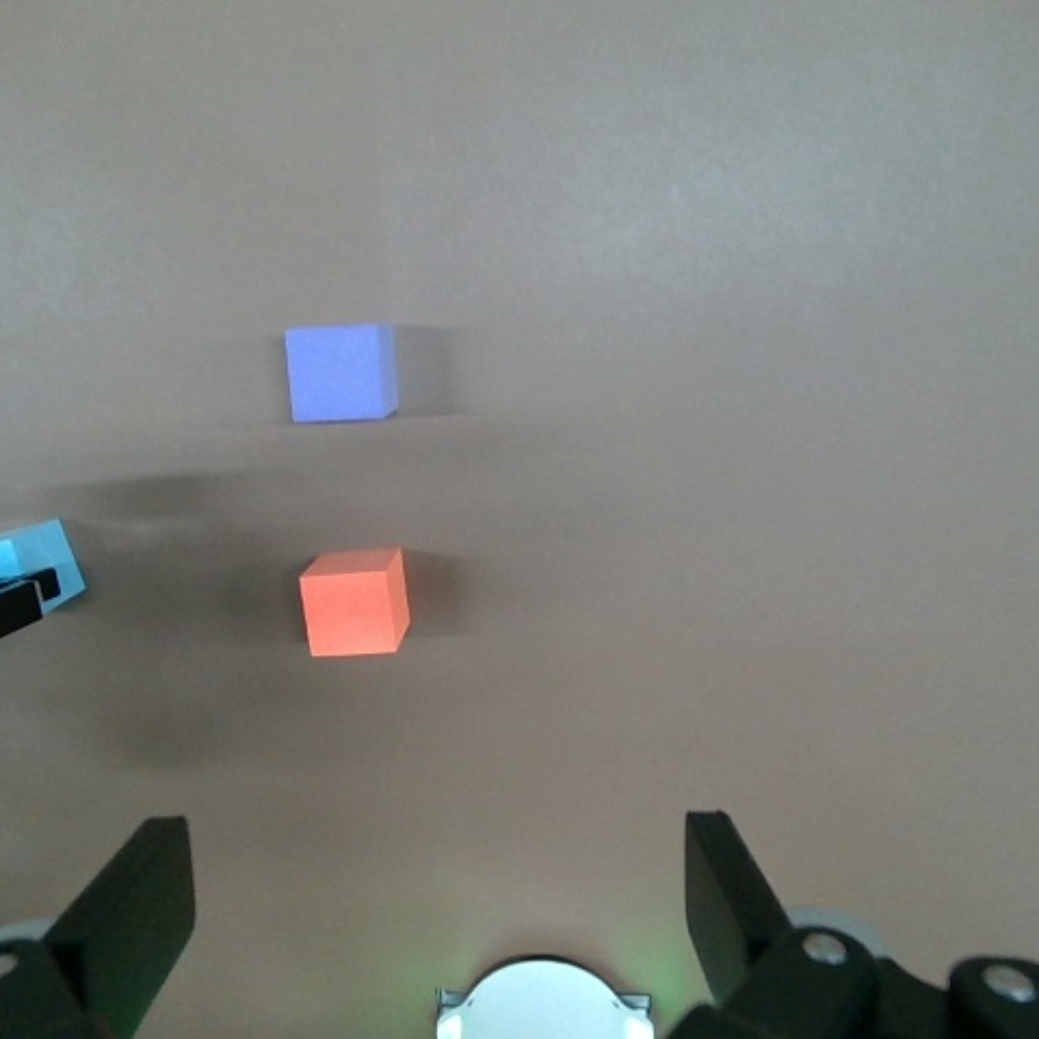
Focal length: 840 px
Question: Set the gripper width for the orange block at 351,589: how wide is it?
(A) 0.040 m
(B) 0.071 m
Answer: B

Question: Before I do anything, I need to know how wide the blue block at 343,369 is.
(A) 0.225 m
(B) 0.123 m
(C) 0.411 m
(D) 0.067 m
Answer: D

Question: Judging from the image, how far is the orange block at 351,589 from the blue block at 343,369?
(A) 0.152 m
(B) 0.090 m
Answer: A

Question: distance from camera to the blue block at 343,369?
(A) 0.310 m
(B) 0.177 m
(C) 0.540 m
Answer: C

